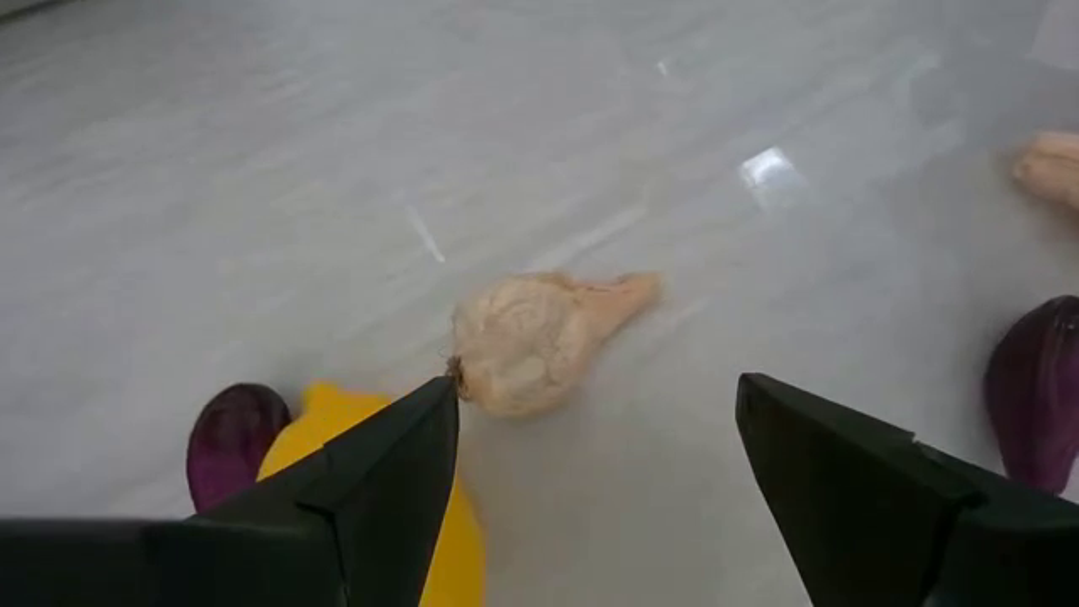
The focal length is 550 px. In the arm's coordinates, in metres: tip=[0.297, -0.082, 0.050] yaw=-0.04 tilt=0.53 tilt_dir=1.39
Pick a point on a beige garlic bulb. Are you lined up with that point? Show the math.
Beige garlic bulb: pixel (536, 339)
Going straight down, the gripper lands at: (560, 405)
Gap right in the picture ≈ -0.010 m
Gap up in the picture ≈ 0.017 m
Picture right, in the arm's axes = (cos(yaw), sin(yaw)) = (cos(-0.04), sin(-0.04)) = (0.999, -0.040)
Picture up, in the arm's axes = (-sin(yaw), cos(yaw)) = (0.040, 0.999)
Move = gap right * picture right + gap up * picture up = -0.010 * (0.999, -0.040) + 0.017 * (0.040, 0.999) = (-0.009, 0.017) m
Target = tip + move = (0.297, -0.082) + (-0.009, 0.017) = (0.288, -0.065) m
Distance to move = sqrt((-0.009)^2 + 0.017^2) = 0.019 m
Lined up (within 0.02 m)? 0.019 < 0.02, so yes
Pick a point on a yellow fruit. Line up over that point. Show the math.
Yellow fruit: pixel (452, 553)
Going straight down, the gripper lands at: (560, 405)
Gap right in the picture ≈ -0.031 m
Gap up in the picture ≈ -0.036 m
Picture right, in the arm's axes = (cos(yaw), sin(yaw)) = (cos(-0.04), sin(-0.04)) = (0.999, -0.040)
Picture up, in the arm's axes = (-sin(yaw), cos(yaw)) = (0.040, 0.999)
Move = gap right * picture right + gap up * picture up = -0.031 * (0.999, -0.040) + (-0.036) * (0.040, 0.999) = (-0.032, -0.035) m
Target = tip + move = (0.297, -0.082) + (-0.032, -0.035) = (0.265, -0.117) m
Distance to move = sqrt((-0.032)^2 + (-0.035)^2) = 0.047 m
Lined up before the move (within 0.02 m)? 0.047 >= 0.02, so no
